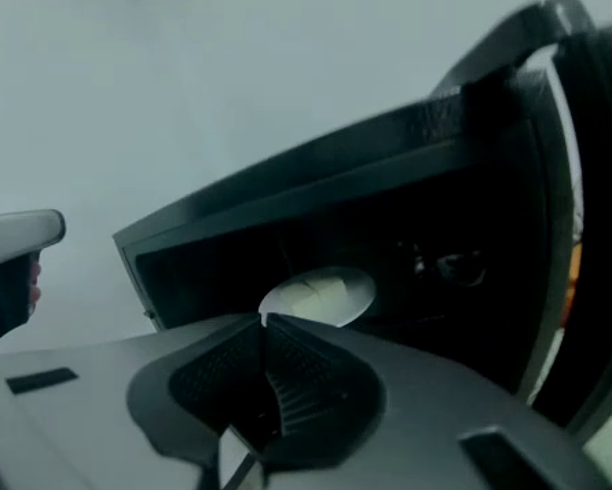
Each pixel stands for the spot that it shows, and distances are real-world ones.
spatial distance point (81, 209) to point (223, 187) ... 0.584 m
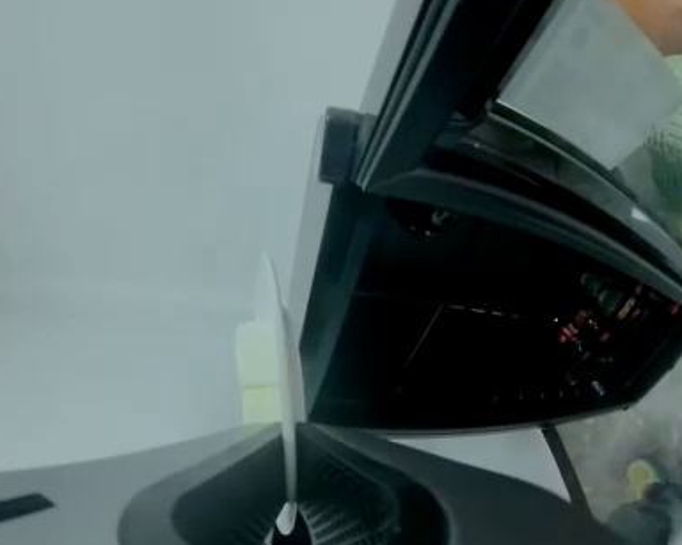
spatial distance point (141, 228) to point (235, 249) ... 0.293 m
